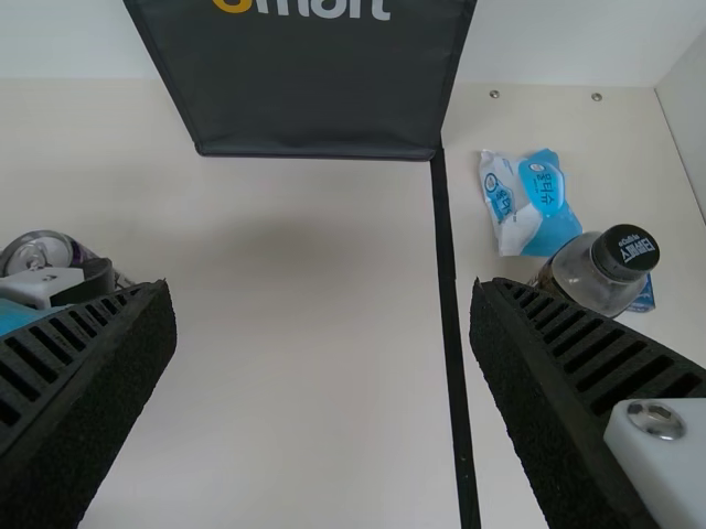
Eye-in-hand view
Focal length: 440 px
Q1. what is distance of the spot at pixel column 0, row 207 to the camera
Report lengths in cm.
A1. Estimated at 49.8 cm.

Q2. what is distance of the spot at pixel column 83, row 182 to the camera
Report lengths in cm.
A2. Estimated at 51.4 cm.

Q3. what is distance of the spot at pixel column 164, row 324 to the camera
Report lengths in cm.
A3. Estimated at 10.5 cm.

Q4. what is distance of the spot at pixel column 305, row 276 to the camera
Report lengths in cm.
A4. Estimated at 46.9 cm.

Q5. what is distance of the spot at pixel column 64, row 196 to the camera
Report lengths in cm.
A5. Estimated at 50.5 cm.

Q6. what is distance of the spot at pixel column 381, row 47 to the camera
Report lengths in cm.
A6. Estimated at 39.5 cm.

